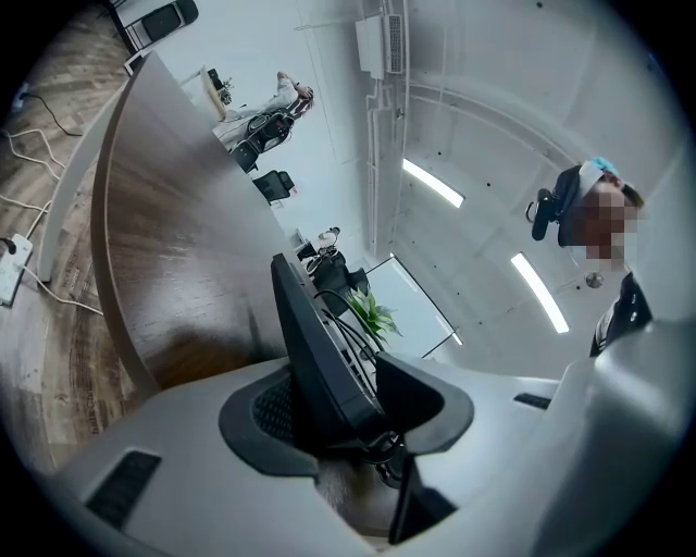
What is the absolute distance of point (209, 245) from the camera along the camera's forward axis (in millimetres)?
151

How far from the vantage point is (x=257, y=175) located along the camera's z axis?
245.1cm

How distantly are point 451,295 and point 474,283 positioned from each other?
118.5 cm

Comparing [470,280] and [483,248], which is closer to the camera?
[483,248]

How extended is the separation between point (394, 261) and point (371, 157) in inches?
94.98

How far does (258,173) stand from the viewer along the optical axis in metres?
2.430

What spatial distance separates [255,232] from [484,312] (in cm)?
505.2

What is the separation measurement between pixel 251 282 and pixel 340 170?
3852 mm

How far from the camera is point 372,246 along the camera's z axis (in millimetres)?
5932

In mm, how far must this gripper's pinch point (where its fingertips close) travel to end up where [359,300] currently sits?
308

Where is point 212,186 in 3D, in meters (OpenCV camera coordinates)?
(-0.222, -0.149, 0.214)

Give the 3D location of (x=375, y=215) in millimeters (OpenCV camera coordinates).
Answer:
(847, -1612, 4309)

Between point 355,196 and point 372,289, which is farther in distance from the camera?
point 355,196

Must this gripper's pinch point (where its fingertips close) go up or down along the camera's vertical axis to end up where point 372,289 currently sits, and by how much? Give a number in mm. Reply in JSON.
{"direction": "down", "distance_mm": 127}

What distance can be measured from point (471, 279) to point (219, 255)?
15.262ft

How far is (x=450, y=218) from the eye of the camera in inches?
124.33

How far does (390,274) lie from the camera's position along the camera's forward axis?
2.009 metres

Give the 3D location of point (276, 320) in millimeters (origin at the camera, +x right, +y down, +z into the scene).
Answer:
(-99, 67, 227)

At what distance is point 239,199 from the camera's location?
338 mm

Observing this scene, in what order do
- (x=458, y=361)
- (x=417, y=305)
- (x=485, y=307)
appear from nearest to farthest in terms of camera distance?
(x=417, y=305), (x=485, y=307), (x=458, y=361)

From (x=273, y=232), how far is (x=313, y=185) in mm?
3245

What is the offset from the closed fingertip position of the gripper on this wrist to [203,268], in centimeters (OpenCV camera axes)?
(-13.9, -6.0, 1.6)

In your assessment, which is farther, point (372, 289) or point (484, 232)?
point (484, 232)

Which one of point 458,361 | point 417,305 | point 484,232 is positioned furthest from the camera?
point 458,361

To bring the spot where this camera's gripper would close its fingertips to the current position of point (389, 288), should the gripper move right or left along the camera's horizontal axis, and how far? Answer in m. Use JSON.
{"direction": "right", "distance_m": 0.534}

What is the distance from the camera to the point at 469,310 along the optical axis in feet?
13.226

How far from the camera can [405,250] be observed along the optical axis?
5.681 metres
